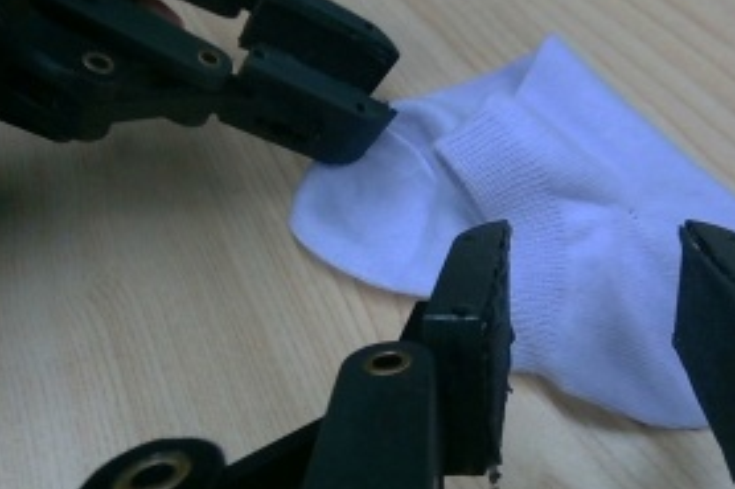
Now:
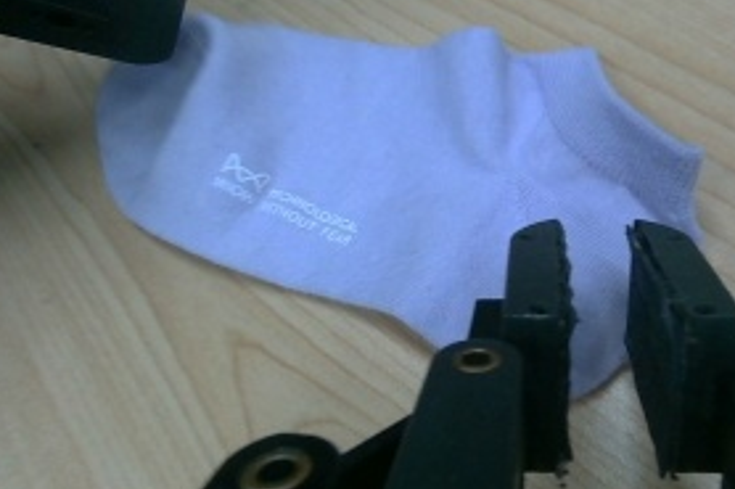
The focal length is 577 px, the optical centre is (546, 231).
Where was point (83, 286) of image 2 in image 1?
[267, 184]
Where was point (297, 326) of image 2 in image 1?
hidden
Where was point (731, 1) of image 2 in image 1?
out of view
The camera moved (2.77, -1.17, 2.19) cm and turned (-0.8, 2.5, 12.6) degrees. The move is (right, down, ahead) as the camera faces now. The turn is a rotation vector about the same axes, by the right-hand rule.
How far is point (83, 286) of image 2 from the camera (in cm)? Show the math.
Match in image 1: (267, 184)
Lens distortion: small
Without the rotation = (267, 184) rotated by (0.8, -2.5, -12.6) degrees = (231, 241)
Disparity in x = 231 - 83 = 148 px
Pixels from centre = 231 - 546 = -315 px
Depth = (focal length × move right - pixels from centre × move ahead) / disparity = (577 × 2.77 - (-315) × 2.19) / 148 = (1598.29 - (-689.85)) / 148 = 2288.14 / 148 = 15.5 cm
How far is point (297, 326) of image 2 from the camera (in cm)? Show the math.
Match in image 1: hidden, so can't triangulate
Depth ≈ 13.5 cm
